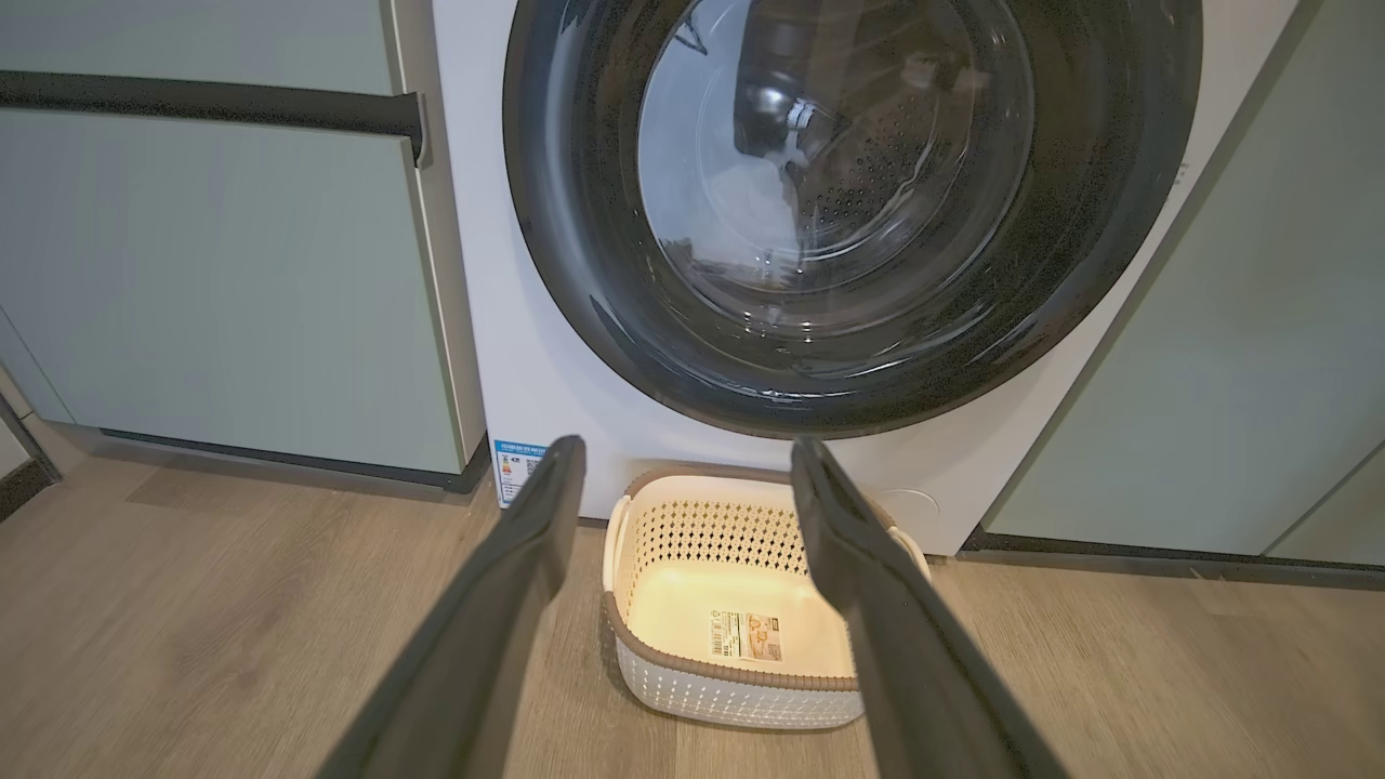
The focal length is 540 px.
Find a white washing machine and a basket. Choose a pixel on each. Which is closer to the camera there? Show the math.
White washing machine: at (819, 203), depth ≈ 44.2 cm
Basket: at (733, 647), depth ≈ 57.2 cm
Compare the depths: 44.2 < 57.2
Closer: white washing machine
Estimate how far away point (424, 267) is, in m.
0.478
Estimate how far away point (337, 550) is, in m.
0.638
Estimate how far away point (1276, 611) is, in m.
0.699
